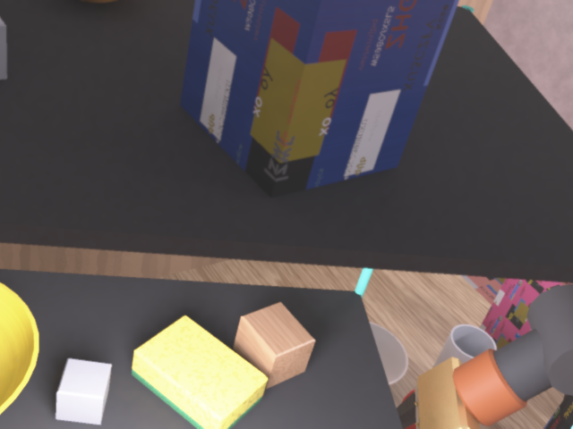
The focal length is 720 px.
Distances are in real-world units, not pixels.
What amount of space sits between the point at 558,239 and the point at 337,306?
1.296ft

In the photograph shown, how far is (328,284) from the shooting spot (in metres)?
1.191

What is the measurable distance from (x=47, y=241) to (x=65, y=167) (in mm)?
38

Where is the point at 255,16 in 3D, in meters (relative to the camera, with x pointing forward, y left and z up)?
(0.272, 0.012, 0.075)

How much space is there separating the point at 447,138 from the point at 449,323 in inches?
33.91

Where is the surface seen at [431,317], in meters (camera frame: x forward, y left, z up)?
(1.181, -0.237, -0.170)

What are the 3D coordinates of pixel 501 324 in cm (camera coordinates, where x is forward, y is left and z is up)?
(109.4, -32.7, -16.8)

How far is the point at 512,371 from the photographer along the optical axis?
0.665 meters

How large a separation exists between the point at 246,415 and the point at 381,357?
0.532m

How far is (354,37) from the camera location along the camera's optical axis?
10.29 inches

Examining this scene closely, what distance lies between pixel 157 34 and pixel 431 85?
15.8cm

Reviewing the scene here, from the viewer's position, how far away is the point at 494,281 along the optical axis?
243.4cm

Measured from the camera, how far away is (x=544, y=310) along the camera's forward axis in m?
0.669

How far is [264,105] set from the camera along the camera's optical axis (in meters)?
0.280

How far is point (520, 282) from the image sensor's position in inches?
41.33

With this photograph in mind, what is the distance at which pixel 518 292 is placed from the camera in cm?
105.6

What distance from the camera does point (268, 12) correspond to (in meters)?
0.266

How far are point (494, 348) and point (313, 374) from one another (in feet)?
1.478
